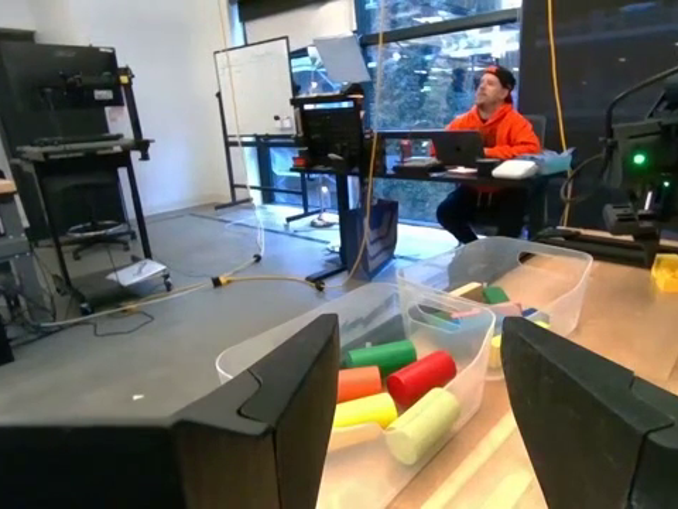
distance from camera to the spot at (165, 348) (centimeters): 232.9
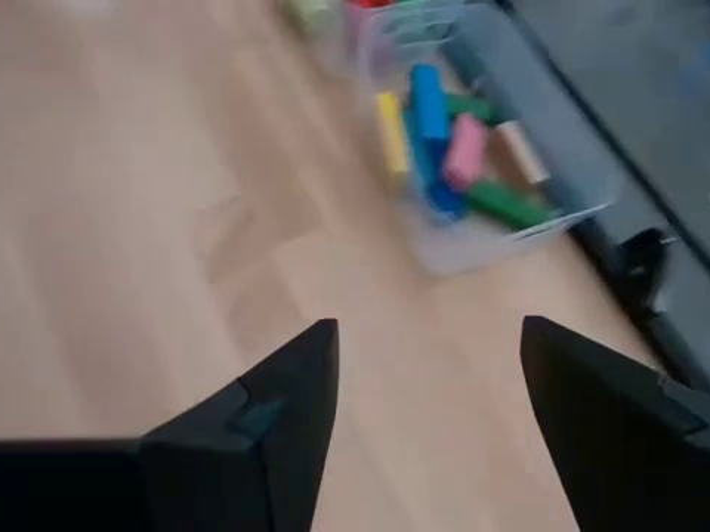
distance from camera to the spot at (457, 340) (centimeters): 35.4
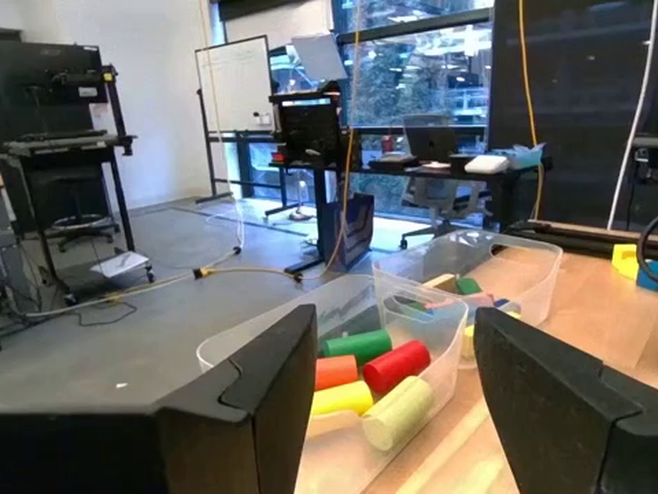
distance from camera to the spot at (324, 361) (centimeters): 38.6
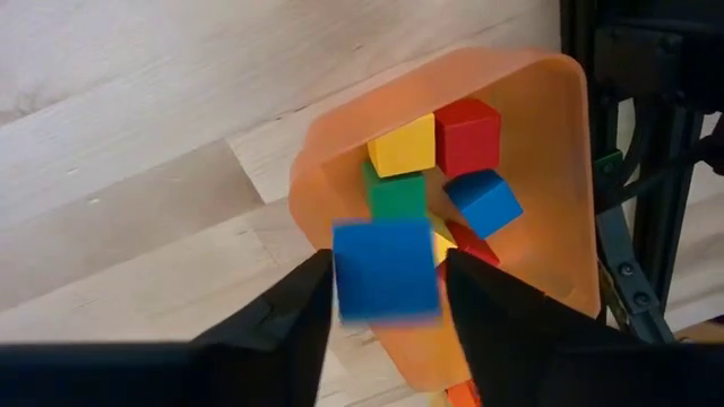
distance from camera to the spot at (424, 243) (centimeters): 10.3
